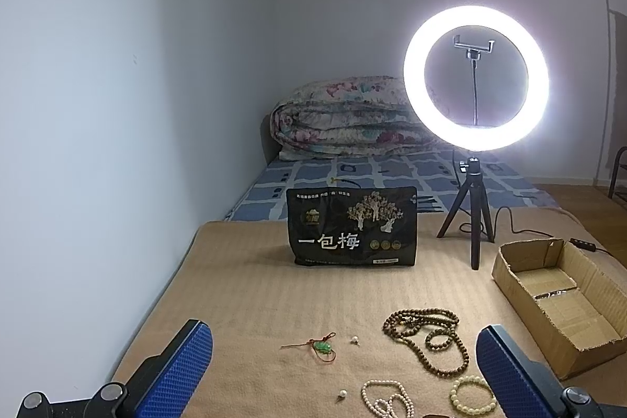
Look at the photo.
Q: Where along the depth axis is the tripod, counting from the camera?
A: 0.476 m
